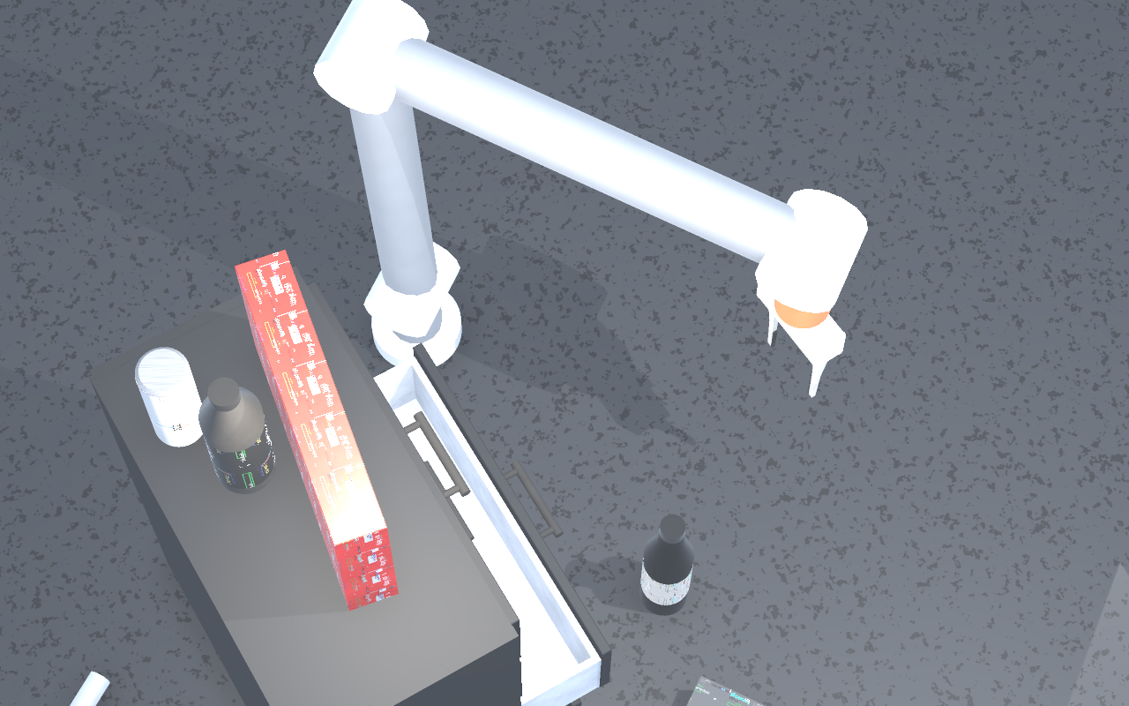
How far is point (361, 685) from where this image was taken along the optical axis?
90.66 inches

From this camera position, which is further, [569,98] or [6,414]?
[569,98]

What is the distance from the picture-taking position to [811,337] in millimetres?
2551

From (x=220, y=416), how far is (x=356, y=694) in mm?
302

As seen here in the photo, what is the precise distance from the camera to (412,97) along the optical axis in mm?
2462

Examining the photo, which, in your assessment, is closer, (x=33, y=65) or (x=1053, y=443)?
(x=1053, y=443)

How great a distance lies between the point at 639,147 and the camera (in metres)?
2.444

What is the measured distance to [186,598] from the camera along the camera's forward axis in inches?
115.34

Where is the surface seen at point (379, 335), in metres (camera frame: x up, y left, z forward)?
(0.022, 0.237, 3.044)

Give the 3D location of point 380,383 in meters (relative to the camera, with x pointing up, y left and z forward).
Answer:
(-0.036, 0.216, 2.787)

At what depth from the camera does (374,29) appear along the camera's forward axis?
2446 millimetres

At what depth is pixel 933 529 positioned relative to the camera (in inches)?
117.14

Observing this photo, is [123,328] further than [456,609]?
Yes

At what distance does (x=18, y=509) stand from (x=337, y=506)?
0.929 m

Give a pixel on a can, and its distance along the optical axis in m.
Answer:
(169, 395), 2.290 m

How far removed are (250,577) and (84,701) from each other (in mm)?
597

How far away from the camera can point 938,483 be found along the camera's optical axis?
118.17 inches

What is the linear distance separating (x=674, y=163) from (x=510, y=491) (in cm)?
47.1
